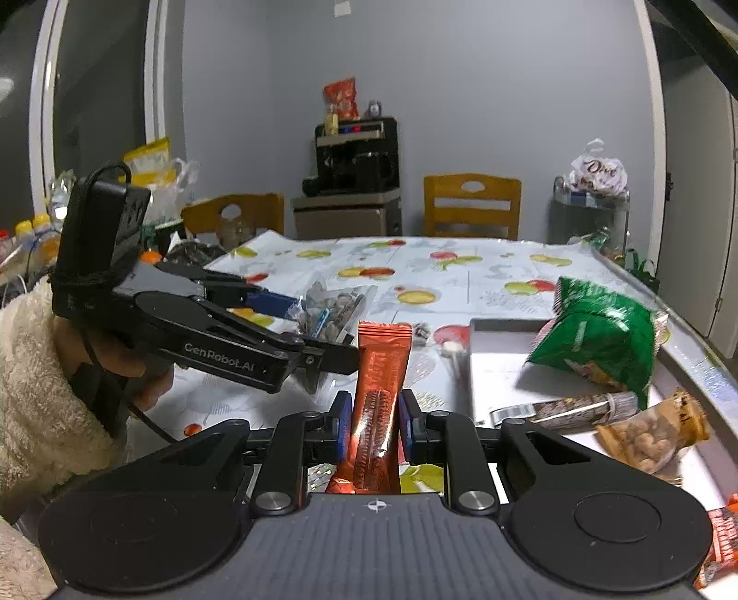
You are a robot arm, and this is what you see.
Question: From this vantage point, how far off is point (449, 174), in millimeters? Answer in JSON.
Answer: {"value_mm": 1385}

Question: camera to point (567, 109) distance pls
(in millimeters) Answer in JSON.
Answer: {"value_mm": 1198}

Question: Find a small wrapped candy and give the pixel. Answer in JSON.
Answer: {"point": [377, 408]}

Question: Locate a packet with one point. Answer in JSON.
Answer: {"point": [336, 308]}

